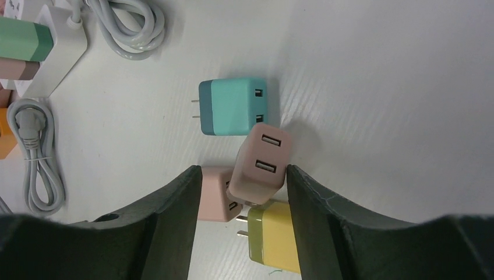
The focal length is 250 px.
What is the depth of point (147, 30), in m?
0.207
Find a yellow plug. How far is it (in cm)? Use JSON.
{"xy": [270, 234], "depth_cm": 16.9}
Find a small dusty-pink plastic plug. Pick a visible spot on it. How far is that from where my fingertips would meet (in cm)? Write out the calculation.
Where the fingertips would meet: pixel (243, 169), depth ≈ 15.0 cm
Small dusty-pink plastic plug: pixel (220, 209), depth ≈ 19.3 cm
Ahead = object depth − fingertip depth = 19.3 − 15.0 = 4.3 cm
Right of the fingertips ≈ -1.8 cm
Down from the fingertips ≈ 3.6 cm
Total distance = √(ahead² + right² + down²) = √(4.3² + (-1.8)² + 3.6²) = 5.9 cm
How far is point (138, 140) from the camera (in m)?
0.275
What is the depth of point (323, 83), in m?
0.166
